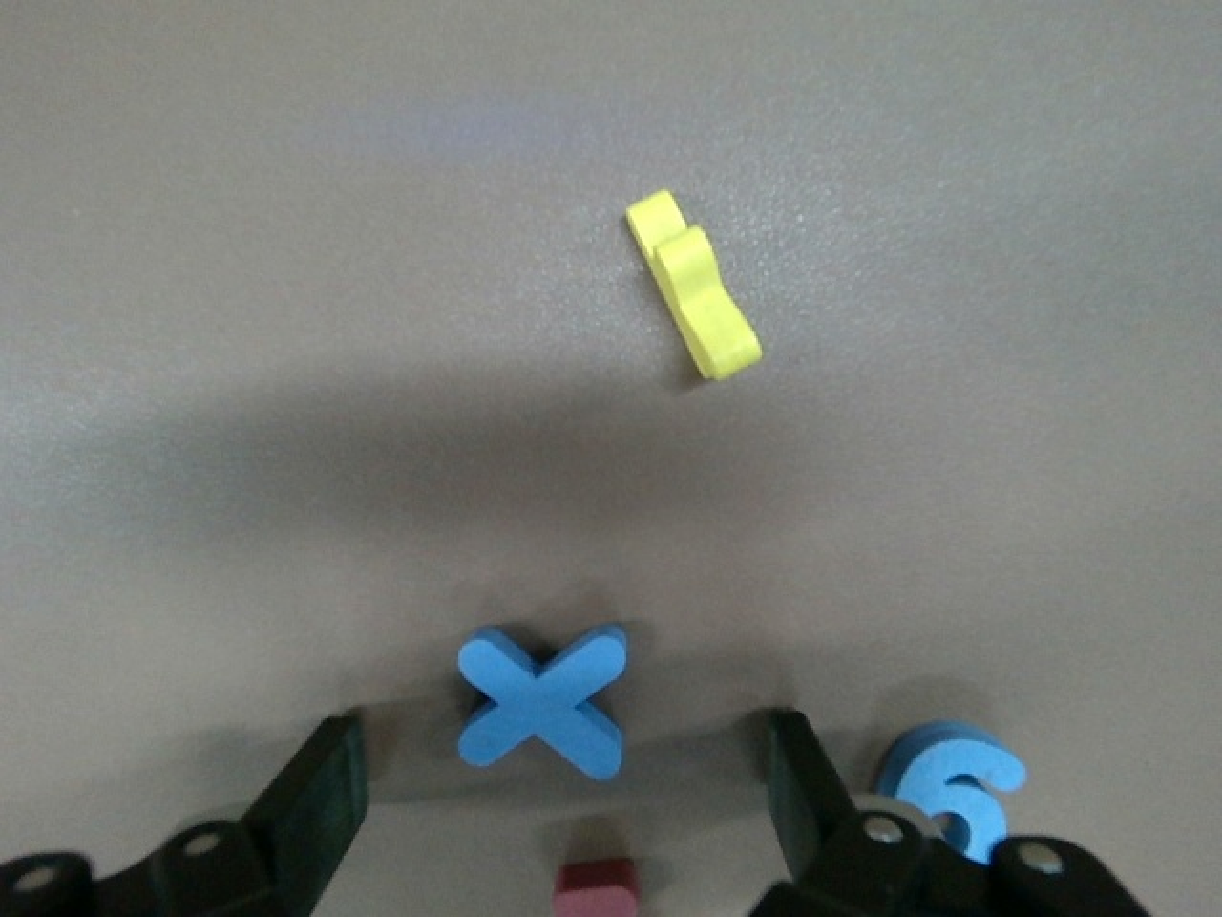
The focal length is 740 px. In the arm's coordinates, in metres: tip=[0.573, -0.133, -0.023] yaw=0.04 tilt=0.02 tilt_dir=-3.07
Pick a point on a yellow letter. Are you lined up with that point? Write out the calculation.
Yellow letter: at (695, 287)
Where the gripper would land: (566, 730)
Offset right in the picture: about 0.026 m
Offset up in the picture: about 0.092 m
Picture right, in the arm's axes = (cos(yaw), sin(yaw)) = (cos(0.04), sin(0.04)) = (0.999, 0.040)
Picture up, in the arm's axes = (-sin(yaw), cos(yaw)) = (-0.040, 0.999)
Move = offset right * picture right + offset up * picture up = 0.026 * (0.999, 0.040) + 0.092 * (-0.040, 0.999) = (0.022, 0.093) m
Target = tip + move = (0.573, -0.133) + (0.022, 0.093) = (0.595, -0.040) m
Length of the move = sqrt(0.022^2 + 0.093^2) = 0.096 m
Lined up (within 0.02 m)? 0.096 >= 0.02, so no
